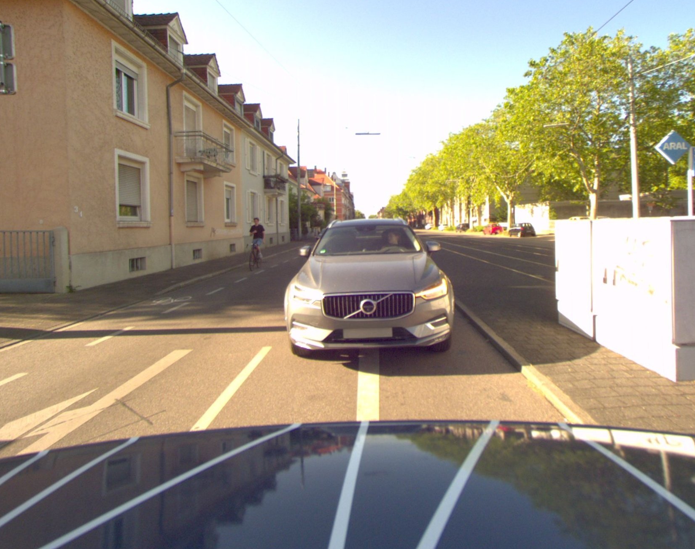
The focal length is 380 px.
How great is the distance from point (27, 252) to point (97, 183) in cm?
228

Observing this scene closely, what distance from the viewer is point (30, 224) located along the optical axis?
31.4ft

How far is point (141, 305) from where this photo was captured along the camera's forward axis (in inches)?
364

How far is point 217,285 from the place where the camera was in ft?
39.2

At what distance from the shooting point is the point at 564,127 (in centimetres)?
2764

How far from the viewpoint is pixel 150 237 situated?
13.0 m

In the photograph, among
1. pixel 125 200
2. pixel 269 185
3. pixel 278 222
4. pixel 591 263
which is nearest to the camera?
pixel 591 263

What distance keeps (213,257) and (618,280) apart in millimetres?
16827

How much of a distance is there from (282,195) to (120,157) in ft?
59.1

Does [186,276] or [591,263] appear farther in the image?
[186,276]

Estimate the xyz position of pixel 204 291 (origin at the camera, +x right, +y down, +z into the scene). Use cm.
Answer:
(-387, 42, 1088)

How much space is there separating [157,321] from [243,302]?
1.93 meters

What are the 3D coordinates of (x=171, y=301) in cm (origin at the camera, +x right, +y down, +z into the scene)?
(-421, 61, 966)

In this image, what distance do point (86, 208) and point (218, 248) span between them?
8468 mm

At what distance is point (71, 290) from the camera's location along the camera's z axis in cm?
972

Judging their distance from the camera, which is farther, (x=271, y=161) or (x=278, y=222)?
(x=278, y=222)

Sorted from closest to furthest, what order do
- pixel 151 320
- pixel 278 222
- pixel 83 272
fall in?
pixel 151 320 < pixel 83 272 < pixel 278 222

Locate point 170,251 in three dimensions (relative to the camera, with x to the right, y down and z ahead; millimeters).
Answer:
(-6358, -881, 14218)

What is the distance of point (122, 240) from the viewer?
38.2ft

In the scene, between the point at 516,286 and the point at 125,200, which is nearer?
the point at 516,286

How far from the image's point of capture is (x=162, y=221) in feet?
45.0

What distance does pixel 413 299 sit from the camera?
154 inches

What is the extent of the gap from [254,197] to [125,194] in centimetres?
1320
